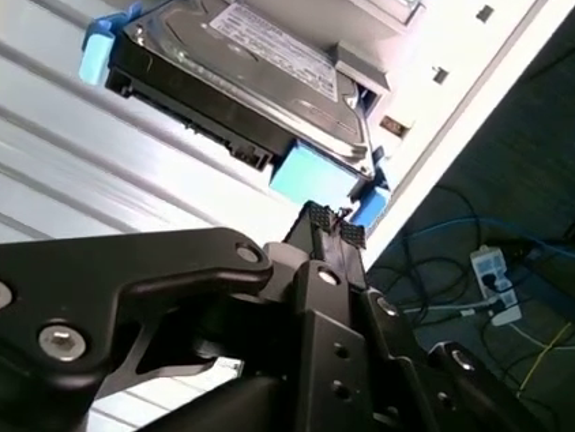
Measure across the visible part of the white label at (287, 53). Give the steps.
Real span ≈ 6.2 cm
Edges: (222, 12), (337, 85)
Span in the image = √((337 - 222)² + (85 - 12)²) = 136 px
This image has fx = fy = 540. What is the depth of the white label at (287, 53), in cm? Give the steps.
Depth = focal length × real span / span in the image = 540 × 6.2 / 136 = 24.6 cm
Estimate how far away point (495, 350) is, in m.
1.46
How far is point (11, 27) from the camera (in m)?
0.32
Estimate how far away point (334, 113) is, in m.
0.21
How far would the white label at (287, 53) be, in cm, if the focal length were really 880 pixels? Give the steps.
Depth = focal length × real span / span in the image = 880 × 6.2 / 136 = 40.1 cm
